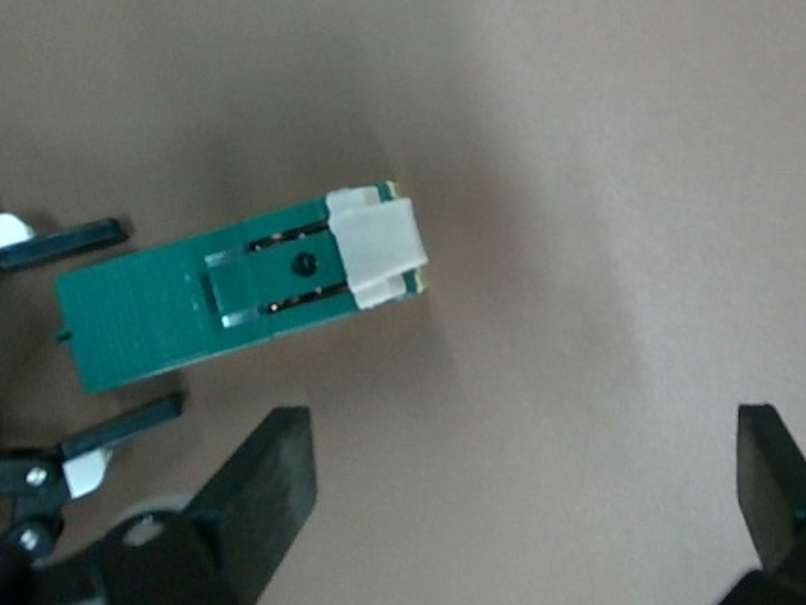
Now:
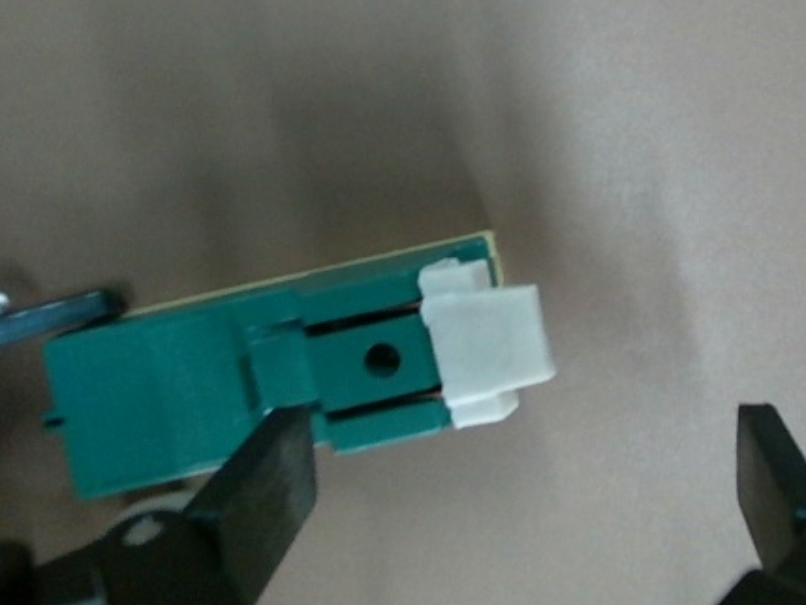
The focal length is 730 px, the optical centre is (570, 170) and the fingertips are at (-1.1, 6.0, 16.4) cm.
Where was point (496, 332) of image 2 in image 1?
[382, 233]
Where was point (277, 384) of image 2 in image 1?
[229, 292]
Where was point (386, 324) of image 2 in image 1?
[306, 237]
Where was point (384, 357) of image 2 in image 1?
[305, 262]
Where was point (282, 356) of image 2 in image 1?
[233, 270]
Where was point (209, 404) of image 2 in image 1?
[181, 315]
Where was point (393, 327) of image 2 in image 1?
[311, 240]
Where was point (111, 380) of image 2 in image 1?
[108, 300]
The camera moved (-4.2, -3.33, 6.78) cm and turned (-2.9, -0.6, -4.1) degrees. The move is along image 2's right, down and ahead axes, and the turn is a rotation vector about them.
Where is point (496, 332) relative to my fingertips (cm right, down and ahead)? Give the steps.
Match in image 1: (382, 233)
Lens distortion: small
Without the rotation = (382, 233) rotated by (2.9, 0.6, 4.1) degrees = (388, 183)
Disparity in y = 183 − 332 = -149 px
Pixels from centre = 183 − 170 = 13 px
Depth = (focal length × move down − pixels from centre × move ahead) ÷ disparity = (730 × (-3.33) − 13 × 6.78) ÷ (-149) = (-2430.9 − 88.14) ÷ (-149) = -2519.04 ÷ (-149) = 16.9 cm
Right of the camera = (x − centre x) × depth ÷ focal length = (496 − 570) × 16.9 ÷ 730 = -1.7 cm
Down from the camera = (y − centre y) × depth ÷ focal length = (332 − 170) × 16.9 ÷ 730 = 3.8 cm
Offset = (right, down, depth) − fingertips = (-1.7, 3.8, 16.9) − (-1.1, 6.0, 16.4) = (-0.6, -2.2, 0.5) cm
Between the fingers? no
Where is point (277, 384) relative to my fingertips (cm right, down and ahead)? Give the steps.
Match in image 1: (229, 292)
Lens distortion: small
Without the rotation = (229, 292) rotated by (2.9, 0.6, 4.1) degrees = (234, 230)
Disparity in y = 230 − 384 = -154 px
Pixels from centre = 230 − 170 = 60 px
Depth = (focal length × move down − pixels from centre × move ahead) ÷ disparity = (730 × (-3.33) − 60 × 6.78) ÷ (-154) = (-2430.9 − 406.8) ÷ (-154) = -2837.7 ÷ (-154) = 18.4 cm
Right of the camera = (x − centre x) × depth ÷ focal length = (277 − 570) × 18.4 ÷ 730 = -7.4 cm
Down from the camera = (y − centre y) × depth ÷ focal length = (384 − 170) × 18.4 ÷ 730 = 5.4 cm
Offset = (right, down, depth) − fingertips = (-7.4, 5.4, 18.4) − (-1.1, 6.0, 16.4) = (-6.3, -0.6, 2.0) cm
Between the fingers? no
